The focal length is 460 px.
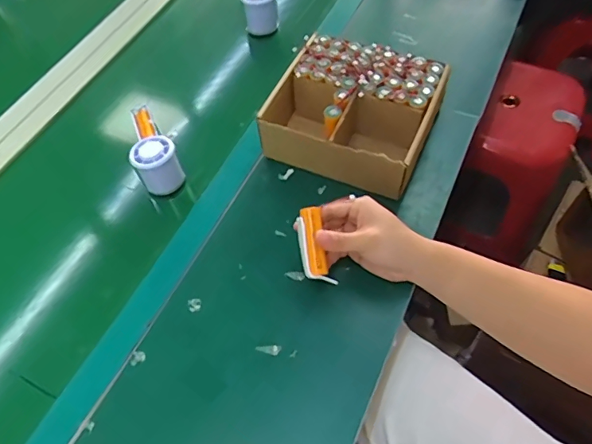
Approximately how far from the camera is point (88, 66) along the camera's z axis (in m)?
0.798

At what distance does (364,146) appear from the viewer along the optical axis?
2.119ft

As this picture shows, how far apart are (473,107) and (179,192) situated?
2.958 ft

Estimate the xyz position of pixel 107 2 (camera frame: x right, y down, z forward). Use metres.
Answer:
(-0.590, -0.687, 1.433)

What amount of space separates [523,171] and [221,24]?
731 millimetres

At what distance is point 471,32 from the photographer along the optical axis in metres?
0.910

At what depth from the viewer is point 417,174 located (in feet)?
1.925

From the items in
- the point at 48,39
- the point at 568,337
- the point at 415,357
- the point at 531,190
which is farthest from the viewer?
the point at 48,39

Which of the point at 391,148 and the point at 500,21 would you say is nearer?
the point at 391,148

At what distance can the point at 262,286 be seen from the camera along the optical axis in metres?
0.533

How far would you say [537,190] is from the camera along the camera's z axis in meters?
1.121

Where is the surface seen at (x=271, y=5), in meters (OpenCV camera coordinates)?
(-0.040, -0.355, 0.761)

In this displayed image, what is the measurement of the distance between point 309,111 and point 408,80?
136 mm

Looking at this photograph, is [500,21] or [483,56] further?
[483,56]

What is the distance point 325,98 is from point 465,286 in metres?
0.294

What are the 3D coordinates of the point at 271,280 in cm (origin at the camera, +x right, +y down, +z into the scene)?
(-2.8, 6.7, 53.4)

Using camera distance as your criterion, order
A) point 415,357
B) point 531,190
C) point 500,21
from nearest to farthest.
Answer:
1. point 415,357
2. point 500,21
3. point 531,190

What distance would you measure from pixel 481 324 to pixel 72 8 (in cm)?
150.3

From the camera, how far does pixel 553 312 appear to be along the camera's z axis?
1.525 feet

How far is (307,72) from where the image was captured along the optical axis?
0.602 metres

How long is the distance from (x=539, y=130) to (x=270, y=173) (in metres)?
0.758

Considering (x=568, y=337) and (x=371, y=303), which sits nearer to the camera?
(x=568, y=337)

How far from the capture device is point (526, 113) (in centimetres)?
108.4
